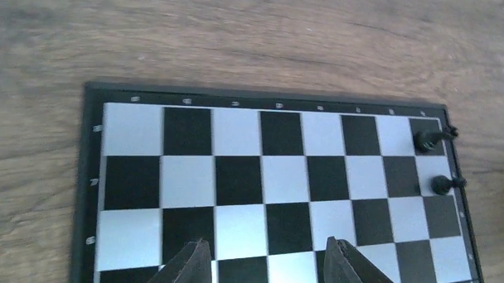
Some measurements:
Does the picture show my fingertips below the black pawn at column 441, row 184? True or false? True.
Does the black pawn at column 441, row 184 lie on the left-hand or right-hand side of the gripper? Right.
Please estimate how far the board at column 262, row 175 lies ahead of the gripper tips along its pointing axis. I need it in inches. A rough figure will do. 4 inches.
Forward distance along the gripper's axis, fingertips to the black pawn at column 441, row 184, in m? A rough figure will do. 0.14 meters.
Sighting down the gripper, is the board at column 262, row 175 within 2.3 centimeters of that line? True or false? False.
